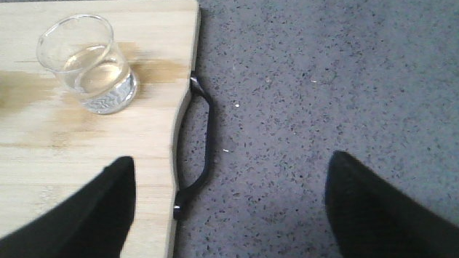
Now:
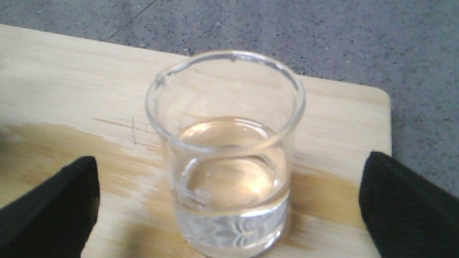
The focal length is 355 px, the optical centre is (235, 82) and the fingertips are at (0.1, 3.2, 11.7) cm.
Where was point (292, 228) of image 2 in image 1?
[140, 91]
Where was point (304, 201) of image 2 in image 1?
[146, 77]
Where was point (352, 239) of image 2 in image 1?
[169, 88]
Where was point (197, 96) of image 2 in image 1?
[64, 43]
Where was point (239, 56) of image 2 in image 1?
[75, 17]
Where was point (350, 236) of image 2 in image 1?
[168, 87]
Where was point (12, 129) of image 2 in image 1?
out of view
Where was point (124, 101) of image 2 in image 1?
[30, 45]
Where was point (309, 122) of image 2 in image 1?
[150, 32]
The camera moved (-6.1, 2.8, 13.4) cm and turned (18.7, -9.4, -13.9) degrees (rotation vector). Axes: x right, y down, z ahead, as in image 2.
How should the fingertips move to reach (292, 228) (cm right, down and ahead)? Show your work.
Match in image 1: (140, 91)
Lens distortion: small
Corrected for the turn = (140, 91) rotated by (-18.7, 9.4, 13.9) degrees = (183, 192)
Disparity in x = 183 - 292 = -109 px
Pixels from centre = 183 - 235 = -52 px
Depth = (focal length * move right - pixels from centre * move ahead) / disparity = (355 * (-6.1) - (-52) * 13.4) / (-109) = (-2165.5 - (-696.8)) / (-109) = -1468.7 / (-109) = 13.5 cm
Right of the camera = (x - centre x) * depth / focal length = (292 - 235) * 13.5 / 355 = 2.2 cm
Down from the camera = (y - centre y) * depth / focal length = (228 - 82) * 13.5 / 355 = 5.6 cm
From the fingertips = (right, down, depth) - fingertips = (2.2, 5.6, 13.5) - (0.1, 3.2, 11.7) = (2.1, 2.4, 1.8) cm
Would closing now pinch that exact spot? no
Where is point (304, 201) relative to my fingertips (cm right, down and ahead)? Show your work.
Match in image 1: (146, 77)
Lens distortion: small
Corrected for the turn = (146, 77) rotated by (-18.7, 9.4, 13.9) degrees = (193, 179)
Disparity in x = 193 - 304 = -111 px
Pixels from centre = 193 - 235 = -42 px
Depth = (focal length * move right - pixels from centre * move ahead) / disparity = (355 * (-6.1) - (-42) * 13.4) / (-111) = (-2165.5 - (-562.8)) / (-111) = -1602.7 / (-111) = 14.4 cm
Right of the camera = (x - centre x) * depth / focal length = (304 - 235) * 14.4 / 355 = 2.8 cm
Down from the camera = (y - centre y) * depth / focal length = (201 - 82) * 14.4 / 355 = 4.8 cm
From the fingertips = (right, down, depth) - fingertips = (2.8, 4.8, 14.4) - (0.1, 3.2, 11.7) = (2.7, 1.6, 2.7) cm
Would closing now pinch that exact spot? no
